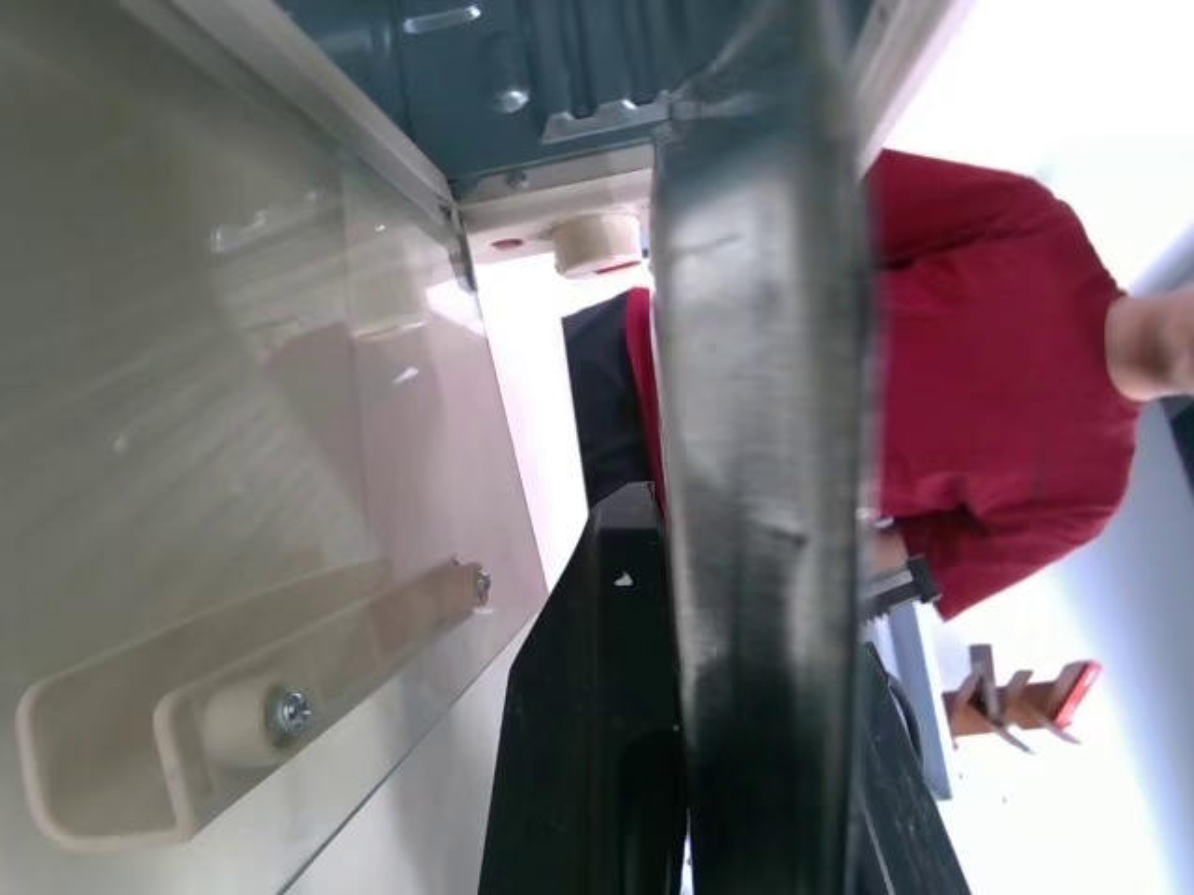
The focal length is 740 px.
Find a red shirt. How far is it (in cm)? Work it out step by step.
Position in the image: (1010, 427)
Edge pixels: (997, 173), (1015, 582)
Size in pixels = √((1015 - 997)² + (582 - 173)²) = 409 px
Actual size ≈ 50.8 cm
Depth = focal length × actual size / size in pixels = 740 × 50.8 / 409 = 91.9 cm
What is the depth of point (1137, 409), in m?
0.865
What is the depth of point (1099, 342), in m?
0.866
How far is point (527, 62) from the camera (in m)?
0.270
